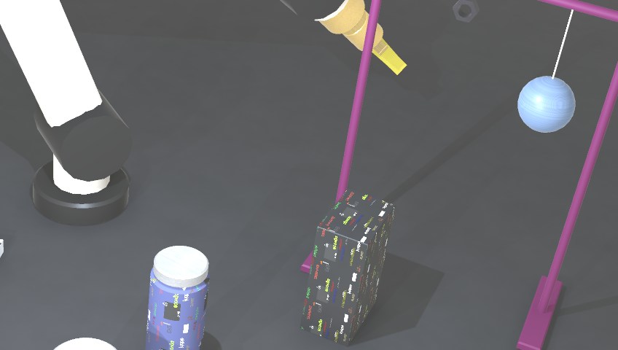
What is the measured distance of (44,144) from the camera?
1569 millimetres

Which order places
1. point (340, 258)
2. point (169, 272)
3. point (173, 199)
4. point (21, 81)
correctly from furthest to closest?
1. point (21, 81)
2. point (173, 199)
3. point (340, 258)
4. point (169, 272)

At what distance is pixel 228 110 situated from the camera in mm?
1735

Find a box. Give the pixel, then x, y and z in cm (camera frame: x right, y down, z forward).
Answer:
(346,266), at (4.4, 10.7, 122.1)

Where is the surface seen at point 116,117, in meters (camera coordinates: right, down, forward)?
(-0.250, -0.074, 1.358)

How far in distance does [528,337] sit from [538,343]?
15 millimetres

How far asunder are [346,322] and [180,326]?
8.75 inches

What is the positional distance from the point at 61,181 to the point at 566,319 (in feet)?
2.295

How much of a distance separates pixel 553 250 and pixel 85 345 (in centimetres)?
74.3

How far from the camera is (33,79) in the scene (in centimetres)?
130.3

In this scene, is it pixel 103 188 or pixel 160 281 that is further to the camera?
pixel 103 188

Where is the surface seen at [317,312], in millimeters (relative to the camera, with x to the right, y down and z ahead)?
(10, 167, 1271)

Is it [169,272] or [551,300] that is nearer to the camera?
[169,272]

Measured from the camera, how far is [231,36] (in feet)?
6.486

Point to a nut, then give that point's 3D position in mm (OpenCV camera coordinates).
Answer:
[463, 15], at (180, -186, 1217)

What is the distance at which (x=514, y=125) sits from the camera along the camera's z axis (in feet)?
5.996

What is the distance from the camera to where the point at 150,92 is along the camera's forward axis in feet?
5.746

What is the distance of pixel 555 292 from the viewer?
140.9 cm

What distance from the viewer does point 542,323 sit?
1.349 metres
